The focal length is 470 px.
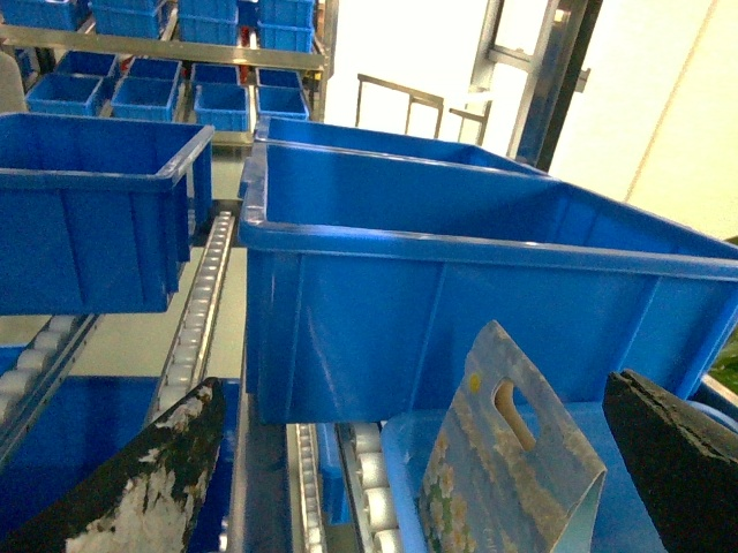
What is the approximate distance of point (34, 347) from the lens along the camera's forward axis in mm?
482

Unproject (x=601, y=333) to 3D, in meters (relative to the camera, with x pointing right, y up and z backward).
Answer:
(0.187, -0.040, -0.393)

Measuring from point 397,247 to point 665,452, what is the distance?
23.2 cm

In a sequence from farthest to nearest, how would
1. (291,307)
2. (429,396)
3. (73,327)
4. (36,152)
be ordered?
(36,152), (73,327), (429,396), (291,307)

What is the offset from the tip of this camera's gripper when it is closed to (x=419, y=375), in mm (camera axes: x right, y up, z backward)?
(21, -47, -266)

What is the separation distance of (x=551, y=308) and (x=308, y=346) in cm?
19.1

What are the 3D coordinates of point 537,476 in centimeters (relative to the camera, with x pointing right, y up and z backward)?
(7.2, -8.7, -21.2)

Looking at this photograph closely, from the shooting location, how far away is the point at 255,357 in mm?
348

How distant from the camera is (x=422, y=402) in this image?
0.384m

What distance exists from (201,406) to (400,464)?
0.919 ft

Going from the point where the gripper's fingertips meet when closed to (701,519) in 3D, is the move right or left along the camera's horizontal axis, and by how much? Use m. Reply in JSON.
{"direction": "right", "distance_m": 0.043}

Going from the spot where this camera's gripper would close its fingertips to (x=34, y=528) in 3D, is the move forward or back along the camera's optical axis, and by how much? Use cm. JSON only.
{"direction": "back", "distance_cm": 3.9}

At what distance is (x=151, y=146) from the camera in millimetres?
828

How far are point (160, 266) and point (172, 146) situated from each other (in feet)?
1.287

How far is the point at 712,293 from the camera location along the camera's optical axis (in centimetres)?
40.6

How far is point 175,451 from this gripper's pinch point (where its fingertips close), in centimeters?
4.9

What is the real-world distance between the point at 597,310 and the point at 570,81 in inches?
21.98

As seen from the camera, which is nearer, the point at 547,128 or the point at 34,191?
the point at 34,191

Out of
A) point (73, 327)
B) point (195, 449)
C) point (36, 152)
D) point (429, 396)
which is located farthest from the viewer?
point (36, 152)

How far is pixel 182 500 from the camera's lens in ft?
0.265

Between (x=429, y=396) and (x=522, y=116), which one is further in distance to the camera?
(x=522, y=116)

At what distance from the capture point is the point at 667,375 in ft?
1.467

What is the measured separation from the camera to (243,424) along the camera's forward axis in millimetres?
365

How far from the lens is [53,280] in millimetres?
510

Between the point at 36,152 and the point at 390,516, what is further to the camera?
the point at 36,152

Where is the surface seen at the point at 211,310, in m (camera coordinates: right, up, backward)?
(-0.221, -0.031, -0.603)

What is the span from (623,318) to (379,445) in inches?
9.16
